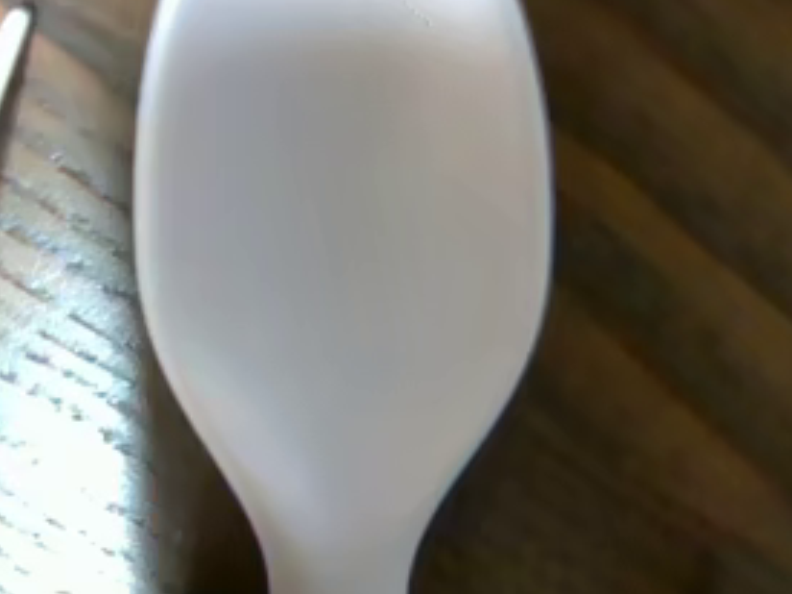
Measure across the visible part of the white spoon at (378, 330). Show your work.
Real size ≈ 3.2 cm
Endpoints: (151, 330), (537, 330)
Apparent size = 537 - 151 = 386 px
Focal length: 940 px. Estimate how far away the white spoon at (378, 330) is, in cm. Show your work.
Distance = focal length × real size / apparent size = 940 × 3.2 / 386 = 7.8 cm
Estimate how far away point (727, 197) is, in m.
0.084
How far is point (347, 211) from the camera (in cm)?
7.4
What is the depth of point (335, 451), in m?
0.080
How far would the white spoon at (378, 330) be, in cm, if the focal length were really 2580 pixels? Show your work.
Distance = focal length × real size / apparent size = 2580 × 3.2 / 386 = 21.4 cm
